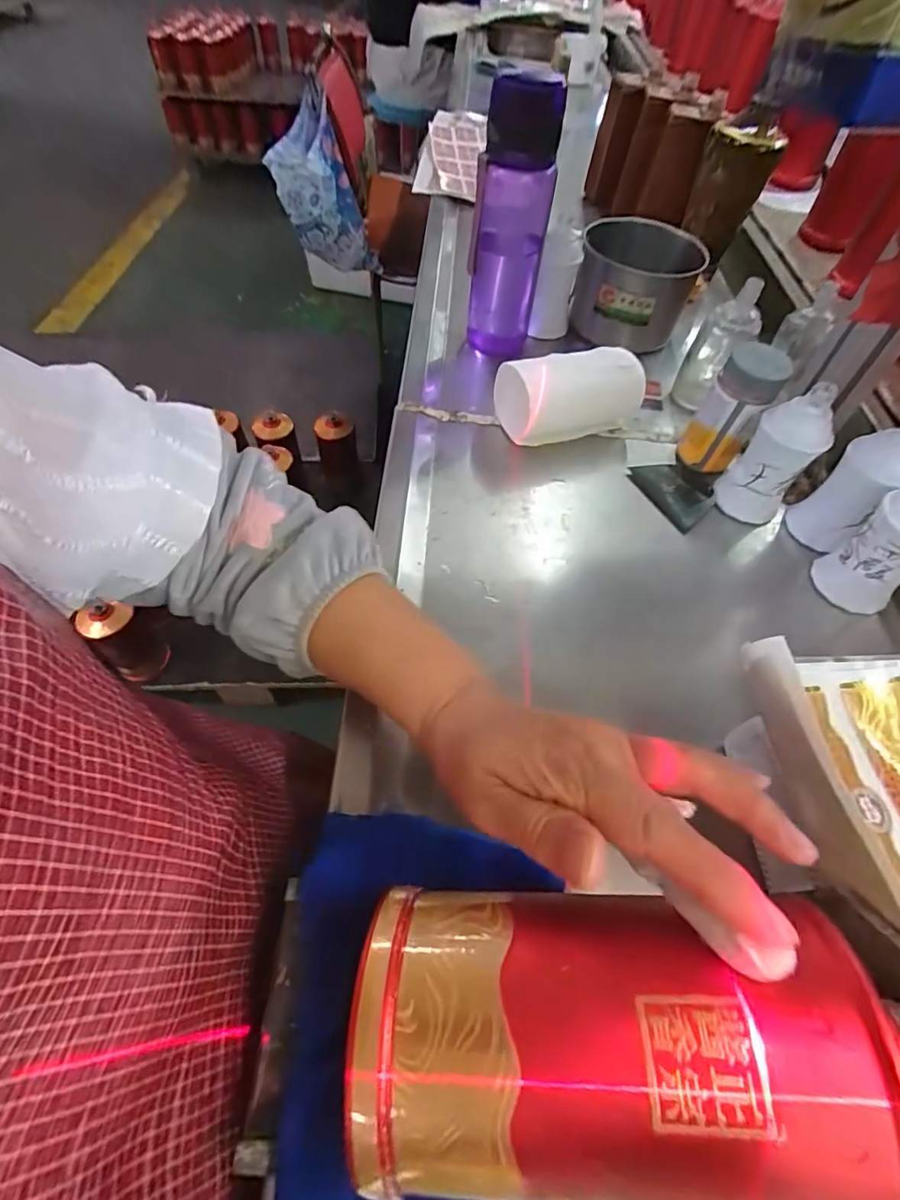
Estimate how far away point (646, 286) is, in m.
0.57
